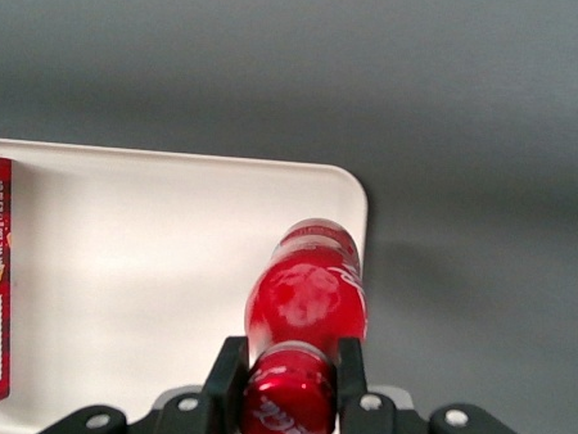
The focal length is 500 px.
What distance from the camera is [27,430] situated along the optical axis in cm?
45.6

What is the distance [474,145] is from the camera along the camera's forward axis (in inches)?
15.76

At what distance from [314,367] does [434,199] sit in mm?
298

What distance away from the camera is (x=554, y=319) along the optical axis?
0.392 m

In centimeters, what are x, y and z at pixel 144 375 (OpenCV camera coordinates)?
(-12.4, 13.7, 44.0)

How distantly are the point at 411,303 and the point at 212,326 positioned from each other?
0.169m

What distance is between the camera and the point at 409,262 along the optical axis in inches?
16.08

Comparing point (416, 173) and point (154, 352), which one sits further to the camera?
point (154, 352)

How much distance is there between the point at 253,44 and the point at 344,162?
0.428 feet

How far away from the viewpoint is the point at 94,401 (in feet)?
1.467

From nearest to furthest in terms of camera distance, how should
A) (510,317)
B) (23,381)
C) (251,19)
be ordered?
(510,317)
(251,19)
(23,381)

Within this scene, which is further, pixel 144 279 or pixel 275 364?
pixel 144 279

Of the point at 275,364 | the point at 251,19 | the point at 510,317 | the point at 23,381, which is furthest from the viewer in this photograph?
the point at 23,381

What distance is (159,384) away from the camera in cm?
43.8

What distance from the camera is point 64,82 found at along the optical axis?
45.0 centimetres

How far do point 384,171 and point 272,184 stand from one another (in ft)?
0.311

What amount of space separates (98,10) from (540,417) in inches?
20.28

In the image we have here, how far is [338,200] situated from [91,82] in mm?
245

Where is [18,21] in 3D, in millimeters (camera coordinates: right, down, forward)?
(-248, -180, 457)

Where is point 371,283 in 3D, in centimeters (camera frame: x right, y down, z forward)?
(6.9, 5.5, 41.3)

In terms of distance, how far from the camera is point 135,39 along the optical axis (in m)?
0.441

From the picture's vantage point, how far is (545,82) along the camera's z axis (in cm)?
39.2

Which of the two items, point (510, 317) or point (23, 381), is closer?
point (510, 317)
